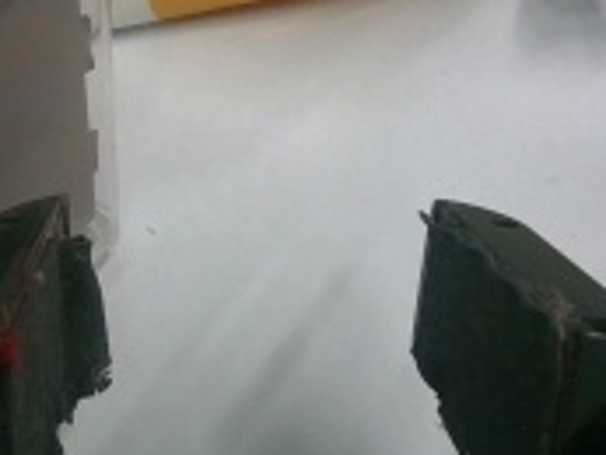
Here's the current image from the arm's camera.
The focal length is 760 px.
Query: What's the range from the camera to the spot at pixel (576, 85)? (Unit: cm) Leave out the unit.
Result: 19.4
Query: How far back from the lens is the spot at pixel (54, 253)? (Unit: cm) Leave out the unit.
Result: 8.0
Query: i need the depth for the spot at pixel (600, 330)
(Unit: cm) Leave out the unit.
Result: 7.2
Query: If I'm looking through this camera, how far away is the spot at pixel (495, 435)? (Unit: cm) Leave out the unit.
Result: 8.2
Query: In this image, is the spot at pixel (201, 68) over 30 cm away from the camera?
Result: no
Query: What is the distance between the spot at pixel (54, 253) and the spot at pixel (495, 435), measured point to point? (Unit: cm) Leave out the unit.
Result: 5.0
